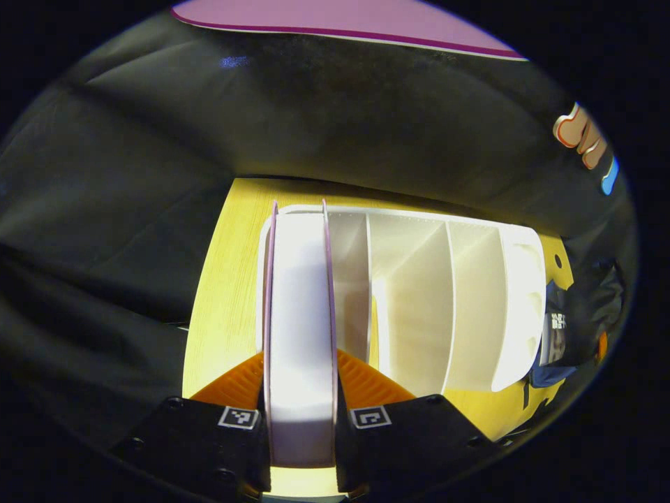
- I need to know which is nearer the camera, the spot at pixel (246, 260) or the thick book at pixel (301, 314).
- the thick book at pixel (301, 314)
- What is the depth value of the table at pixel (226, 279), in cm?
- approximately 29.3 cm
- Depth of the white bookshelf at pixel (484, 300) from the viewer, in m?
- approximately 0.225 m
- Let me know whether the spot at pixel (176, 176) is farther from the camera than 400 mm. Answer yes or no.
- no
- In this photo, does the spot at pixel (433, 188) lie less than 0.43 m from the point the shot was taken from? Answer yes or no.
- yes
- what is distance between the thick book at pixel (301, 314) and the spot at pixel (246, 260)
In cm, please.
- approximately 23.5 cm
